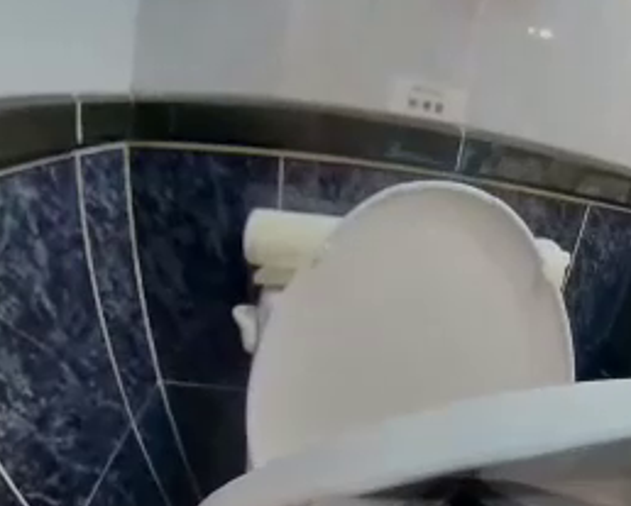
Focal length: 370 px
Check which of point [465, 121] and point [321, 265] is farther from the camera.
(a) point [465, 121]
(b) point [321, 265]
-> a
What depth does the camera see point [363, 485] at?
(a) 168mm
(b) 610mm
(c) 88mm
(d) 320mm
-> c
Looking at this photo, what's the depth of point [446, 240]?
(a) 332mm
(b) 78mm
(c) 161mm
-> a
How far off is point [404, 350] from whoever took this picture?
(a) 160mm
(b) 350mm
(c) 237mm
(d) 517mm
-> b
Can you tell me which is farther away, point [240, 216] or point [446, 23]?
(a) point [446, 23]
(b) point [240, 216]
-> b
